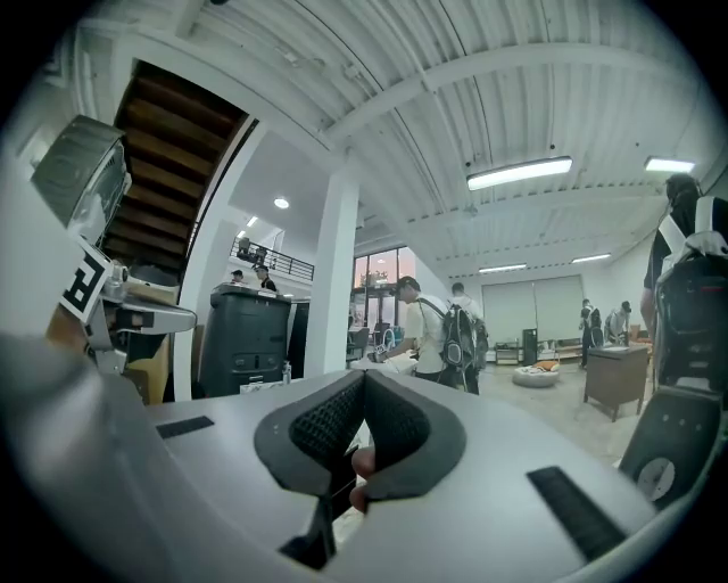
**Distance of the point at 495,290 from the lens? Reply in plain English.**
Roughly 4.58 m from the viewpoint.

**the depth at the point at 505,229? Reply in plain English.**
It's roughly 2.60 m from the lens.

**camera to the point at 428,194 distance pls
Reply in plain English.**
Roughly 2.15 m from the viewpoint.

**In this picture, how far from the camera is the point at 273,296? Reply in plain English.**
1.12 m, roughly.

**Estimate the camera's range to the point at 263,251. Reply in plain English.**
Approximately 5.48 m.

